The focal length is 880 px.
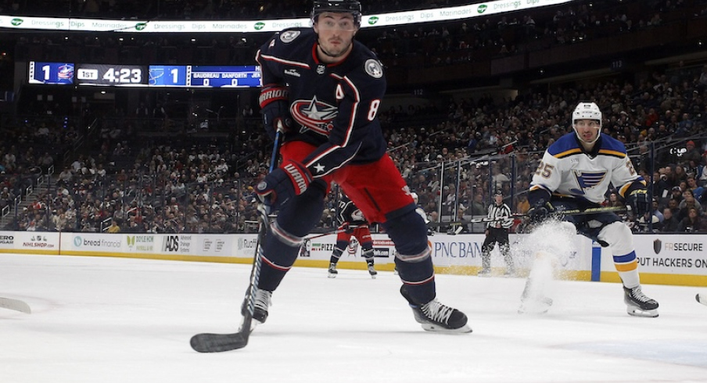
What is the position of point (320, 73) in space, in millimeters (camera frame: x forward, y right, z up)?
(4082, -153, 547)

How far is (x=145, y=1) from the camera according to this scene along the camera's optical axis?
33750 millimetres

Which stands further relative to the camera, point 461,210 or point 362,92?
point 461,210

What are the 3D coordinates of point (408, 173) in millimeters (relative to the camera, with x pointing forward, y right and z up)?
(15805, 986, 329)

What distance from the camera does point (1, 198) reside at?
25469 mm

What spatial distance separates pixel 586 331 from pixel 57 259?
15600mm

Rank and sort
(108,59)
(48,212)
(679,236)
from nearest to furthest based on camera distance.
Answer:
(679,236)
(48,212)
(108,59)

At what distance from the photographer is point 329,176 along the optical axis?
13.6 ft

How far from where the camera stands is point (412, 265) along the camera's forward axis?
443 centimetres

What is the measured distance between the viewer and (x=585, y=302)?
7648mm

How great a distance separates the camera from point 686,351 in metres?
3.76

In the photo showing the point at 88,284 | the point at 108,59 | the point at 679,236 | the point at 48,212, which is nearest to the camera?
the point at 88,284

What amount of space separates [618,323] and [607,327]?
0.40 meters

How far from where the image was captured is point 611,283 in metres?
12.3

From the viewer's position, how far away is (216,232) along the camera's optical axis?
1988cm

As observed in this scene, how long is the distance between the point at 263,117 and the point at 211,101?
31331 mm

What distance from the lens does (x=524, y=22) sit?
92.9 ft

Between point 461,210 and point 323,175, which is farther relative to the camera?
point 461,210

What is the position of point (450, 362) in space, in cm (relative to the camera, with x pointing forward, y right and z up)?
(322, 35, -62)

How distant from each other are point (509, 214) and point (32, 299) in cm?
869

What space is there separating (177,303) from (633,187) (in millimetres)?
3429

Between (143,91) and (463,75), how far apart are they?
13.5m
